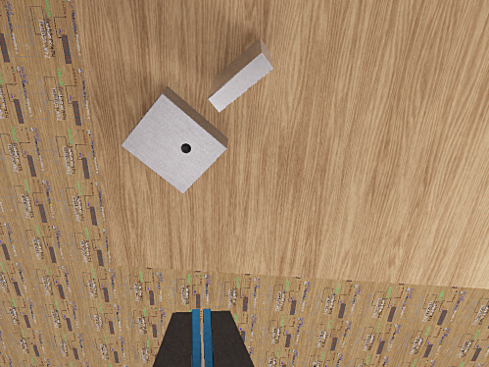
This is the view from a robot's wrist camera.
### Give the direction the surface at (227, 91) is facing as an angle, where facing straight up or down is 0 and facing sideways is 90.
1°

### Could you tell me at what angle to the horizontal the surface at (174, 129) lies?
0°

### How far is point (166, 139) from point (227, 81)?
5 inches

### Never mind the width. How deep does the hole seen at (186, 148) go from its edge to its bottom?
1 inch

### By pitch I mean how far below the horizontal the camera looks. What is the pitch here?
63°

